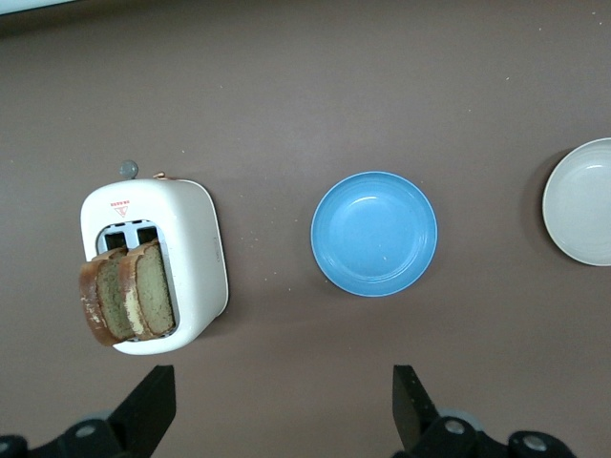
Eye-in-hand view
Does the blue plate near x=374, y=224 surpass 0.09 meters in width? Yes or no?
yes
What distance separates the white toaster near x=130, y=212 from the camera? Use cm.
45 centimeters
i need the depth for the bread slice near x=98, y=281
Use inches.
16 inches
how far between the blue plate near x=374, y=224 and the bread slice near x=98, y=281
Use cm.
40 centimeters
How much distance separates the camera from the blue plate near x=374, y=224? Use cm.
60 centimeters
